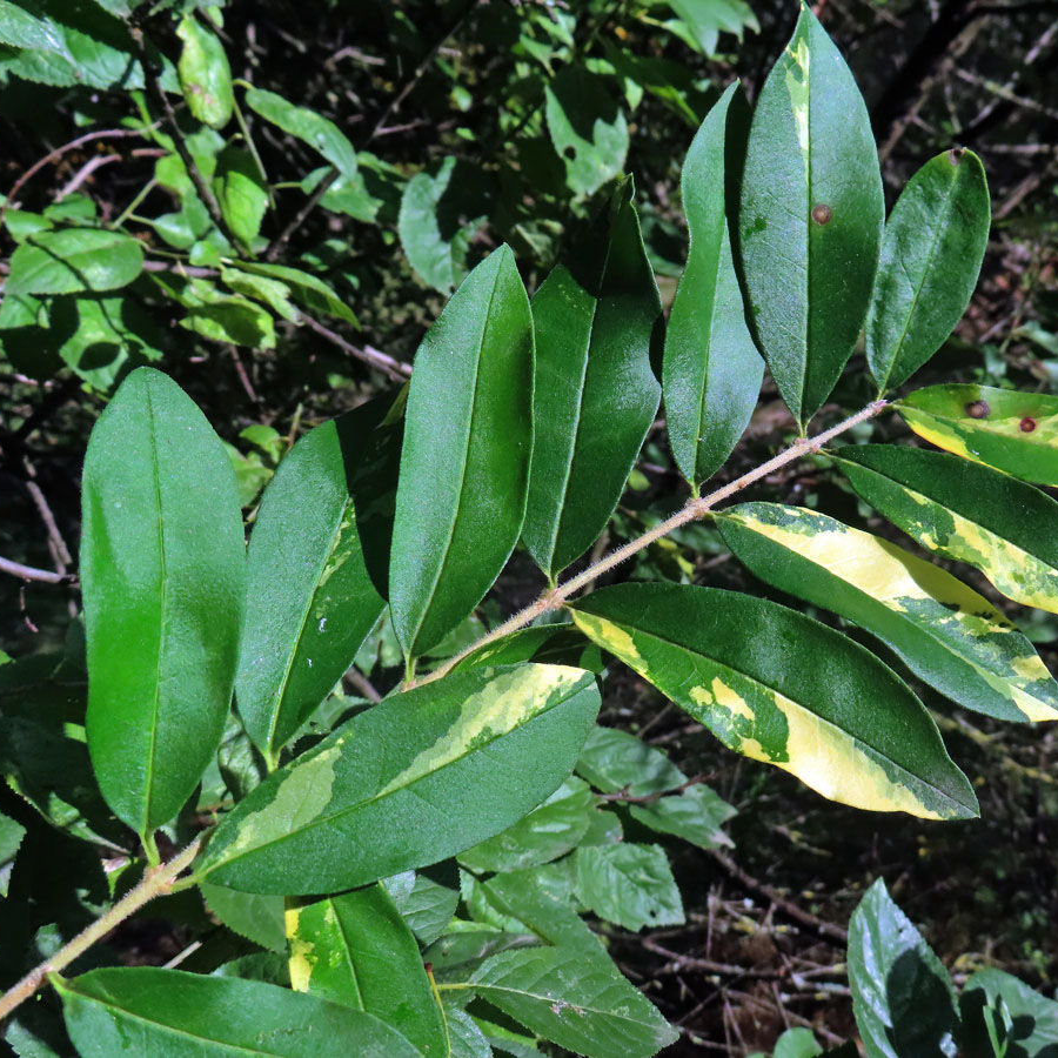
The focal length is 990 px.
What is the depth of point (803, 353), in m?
0.129
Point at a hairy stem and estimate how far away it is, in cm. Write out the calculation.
Pixel: (654, 536)
Edge pixels: (403, 684), (882, 401)
Size in pixels = sqrt((882 - 403)**2 + (684 - 401)**2) = 556 px
Real size ~ 7.0 cm
Distance from the camera = focal length * real size / size in pixels = 990 * 7.0 / 556 = 12.5 cm
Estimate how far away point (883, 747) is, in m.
0.109
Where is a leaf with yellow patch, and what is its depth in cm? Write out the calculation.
Pixel: (407, 783)
Edge pixels: (198, 876), (596, 692)
Size in pixels = sqrt((596 - 198)**2 + (876 - 692)**2) = 438 px
Real size ~ 4.5 cm
Distance from the camera = focal length * real size / size in pixels = 990 * 4.5 / 438 = 10.2 cm
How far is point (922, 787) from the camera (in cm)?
10.8
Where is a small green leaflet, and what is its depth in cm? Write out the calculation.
Pixel: (155, 595)
Edge pixels: (155, 372), (155, 828)
Size in pixels = 828 - 372 = 456 px
Real size ~ 4.8 cm
Distance from the camera = focal length * real size / size in pixels = 990 * 4.8 / 456 = 10.4 cm
